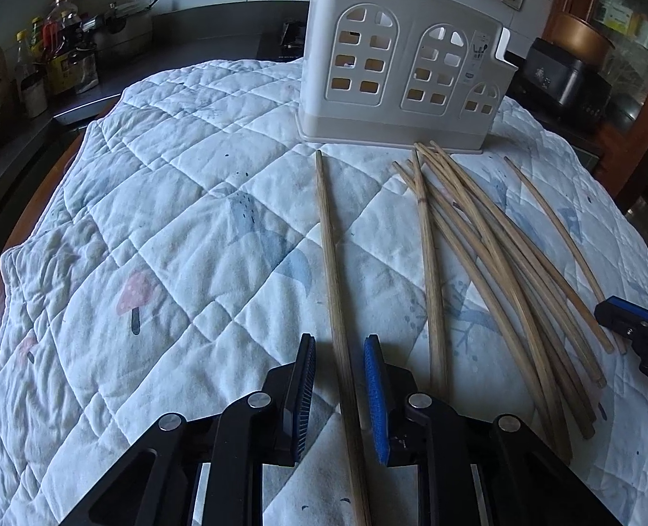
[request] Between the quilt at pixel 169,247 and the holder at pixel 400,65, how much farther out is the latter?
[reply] About 2.8 centimeters
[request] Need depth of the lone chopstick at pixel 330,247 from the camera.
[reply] About 15.6 centimeters
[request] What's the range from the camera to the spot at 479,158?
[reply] About 25.6 centimeters
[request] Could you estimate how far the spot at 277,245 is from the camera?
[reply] About 15.9 centimeters
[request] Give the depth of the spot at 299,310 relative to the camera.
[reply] About 13.6 centimeters
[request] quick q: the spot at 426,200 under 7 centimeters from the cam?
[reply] Nope
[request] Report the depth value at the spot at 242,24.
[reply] About 67.5 centimeters
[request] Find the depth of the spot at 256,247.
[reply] About 15.7 centimeters
